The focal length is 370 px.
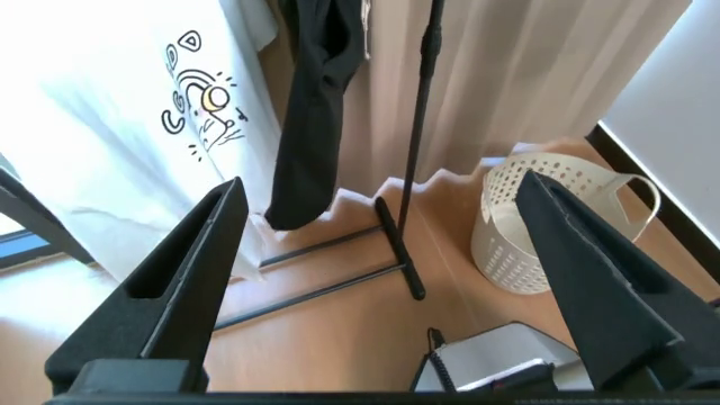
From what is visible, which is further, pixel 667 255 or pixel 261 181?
pixel 667 255

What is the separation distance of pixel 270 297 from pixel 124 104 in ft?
3.080

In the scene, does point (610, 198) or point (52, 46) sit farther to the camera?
point (610, 198)

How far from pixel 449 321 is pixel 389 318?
0.198m

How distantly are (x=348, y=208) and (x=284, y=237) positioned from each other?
0.273 m

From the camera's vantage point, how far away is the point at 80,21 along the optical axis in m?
0.350

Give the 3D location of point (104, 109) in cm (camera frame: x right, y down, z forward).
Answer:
(-27.2, -10.2, 39.2)

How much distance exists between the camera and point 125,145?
432mm

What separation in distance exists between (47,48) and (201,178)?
0.267 metres

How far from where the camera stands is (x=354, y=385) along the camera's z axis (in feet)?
3.581

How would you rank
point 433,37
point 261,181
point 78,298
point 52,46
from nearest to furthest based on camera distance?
point 52,46 → point 433,37 → point 261,181 → point 78,298

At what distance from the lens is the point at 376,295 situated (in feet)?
4.130

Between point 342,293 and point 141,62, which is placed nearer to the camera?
point 141,62

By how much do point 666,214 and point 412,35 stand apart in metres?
1.281

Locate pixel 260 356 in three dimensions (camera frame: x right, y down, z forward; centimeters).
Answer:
(-29.8, 47.9, 114.4)

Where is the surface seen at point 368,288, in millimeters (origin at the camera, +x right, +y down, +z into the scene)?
(46, 295, 1273)

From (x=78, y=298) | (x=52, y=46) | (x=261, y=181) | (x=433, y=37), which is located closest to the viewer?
(x=52, y=46)

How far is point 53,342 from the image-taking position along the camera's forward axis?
1.130m

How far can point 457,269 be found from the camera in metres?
1.308

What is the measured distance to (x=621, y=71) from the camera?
3.209 ft

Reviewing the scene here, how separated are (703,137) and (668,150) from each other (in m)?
0.111

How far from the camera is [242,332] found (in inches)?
46.62

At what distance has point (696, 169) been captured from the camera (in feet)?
3.999
